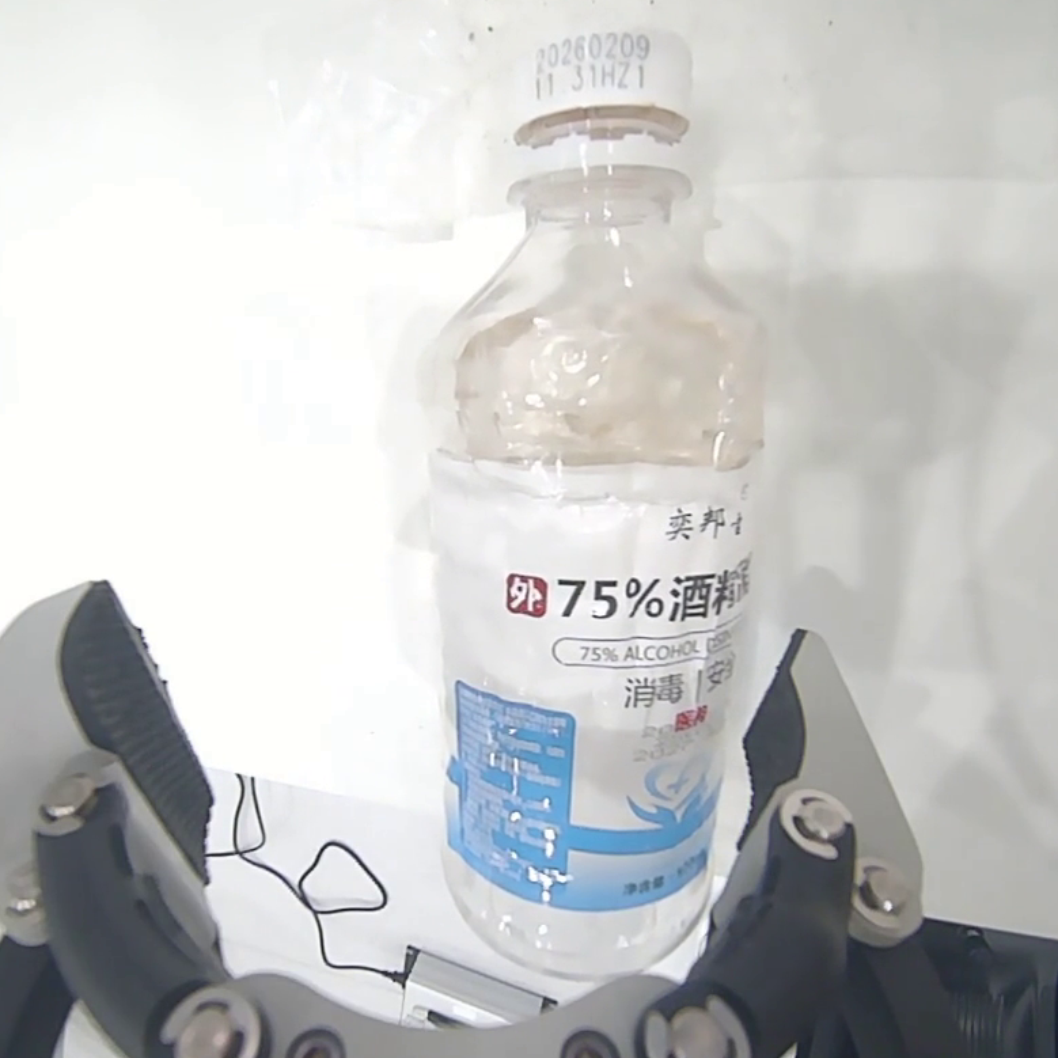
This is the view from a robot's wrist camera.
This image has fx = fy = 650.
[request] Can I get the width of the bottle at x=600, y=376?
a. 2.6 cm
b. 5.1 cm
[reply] b.
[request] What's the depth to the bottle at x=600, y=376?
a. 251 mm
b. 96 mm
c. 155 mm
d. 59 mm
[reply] b.
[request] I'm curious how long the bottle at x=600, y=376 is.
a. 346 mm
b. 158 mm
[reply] b.
